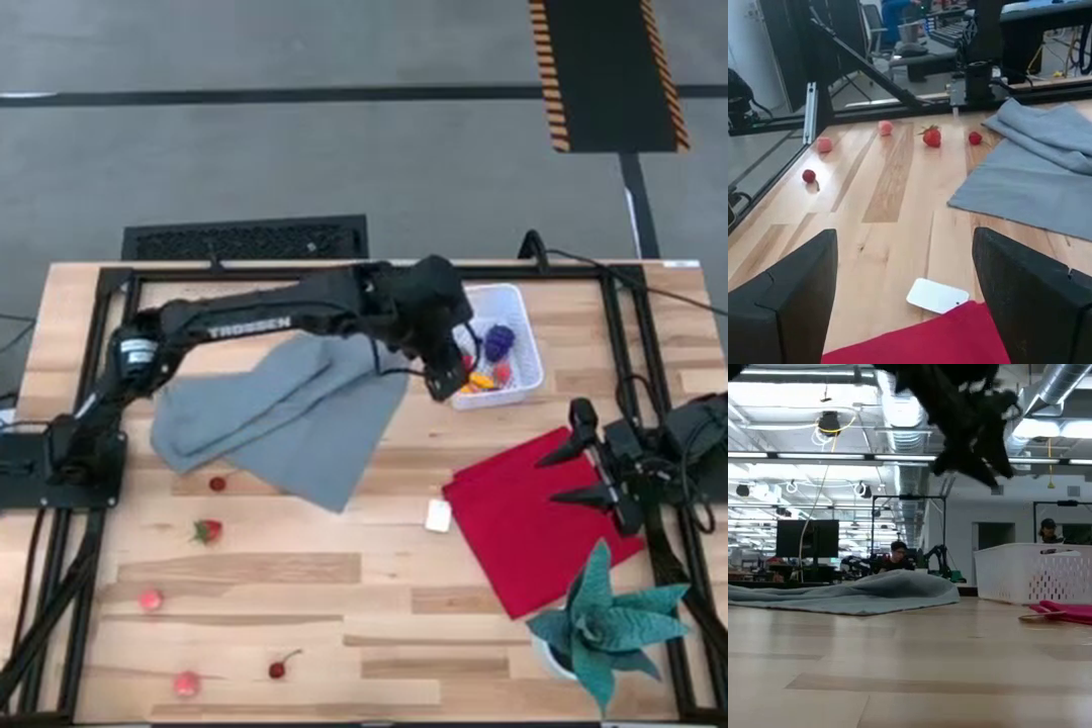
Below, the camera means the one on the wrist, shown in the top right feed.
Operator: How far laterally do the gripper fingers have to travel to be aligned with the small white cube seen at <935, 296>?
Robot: 4.4 cm to the right
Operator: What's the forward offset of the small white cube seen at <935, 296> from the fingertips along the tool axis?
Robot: 14.2 cm
